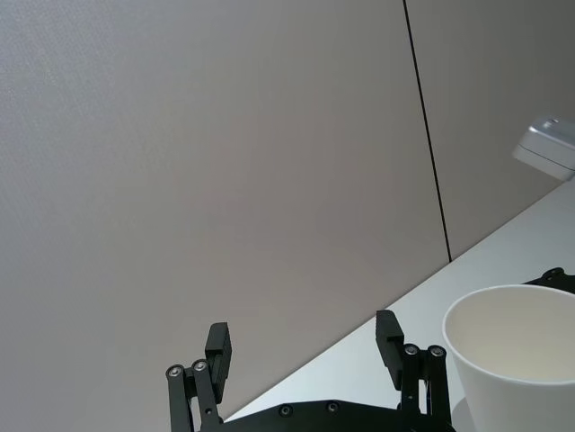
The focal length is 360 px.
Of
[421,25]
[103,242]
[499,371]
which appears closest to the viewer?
[499,371]

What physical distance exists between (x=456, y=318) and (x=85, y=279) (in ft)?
0.91

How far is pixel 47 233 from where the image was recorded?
261 mm

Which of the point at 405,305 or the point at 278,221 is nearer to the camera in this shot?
the point at 278,221

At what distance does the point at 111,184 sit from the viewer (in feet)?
0.91

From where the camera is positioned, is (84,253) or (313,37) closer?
(84,253)

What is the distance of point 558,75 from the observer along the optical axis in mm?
571

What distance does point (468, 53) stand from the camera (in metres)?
0.46

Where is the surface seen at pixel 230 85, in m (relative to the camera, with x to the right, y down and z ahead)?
(-0.052, -0.112, 0.314)

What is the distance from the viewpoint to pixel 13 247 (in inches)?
9.94

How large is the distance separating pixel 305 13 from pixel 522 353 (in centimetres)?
34.1

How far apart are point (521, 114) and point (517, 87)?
1.63 inches

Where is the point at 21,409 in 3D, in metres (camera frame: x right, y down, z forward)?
(-0.203, 0.151, 0.266)

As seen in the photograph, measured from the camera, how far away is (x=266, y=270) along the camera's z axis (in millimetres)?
355

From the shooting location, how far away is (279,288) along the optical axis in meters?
0.37

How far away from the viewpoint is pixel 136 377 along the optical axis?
30.5cm

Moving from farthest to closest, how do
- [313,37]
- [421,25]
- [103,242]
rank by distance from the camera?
[421,25] > [313,37] > [103,242]

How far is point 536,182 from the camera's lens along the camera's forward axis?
0.59 meters

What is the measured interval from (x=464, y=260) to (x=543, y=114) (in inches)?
11.29

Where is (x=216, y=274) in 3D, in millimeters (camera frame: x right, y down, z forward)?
(-68, 59, 330)

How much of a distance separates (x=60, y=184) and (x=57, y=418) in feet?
0.61

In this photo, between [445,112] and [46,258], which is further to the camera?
[445,112]

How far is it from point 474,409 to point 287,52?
0.32 metres
